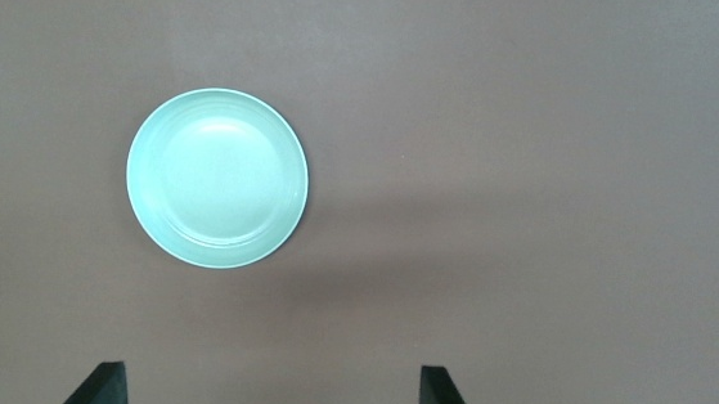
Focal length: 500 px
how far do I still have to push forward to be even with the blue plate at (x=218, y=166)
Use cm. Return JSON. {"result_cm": 40.5}
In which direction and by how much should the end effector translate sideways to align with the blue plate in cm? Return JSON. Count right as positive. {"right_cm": -8.9}
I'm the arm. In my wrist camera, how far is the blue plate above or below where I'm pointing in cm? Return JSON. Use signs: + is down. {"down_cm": -4.5}
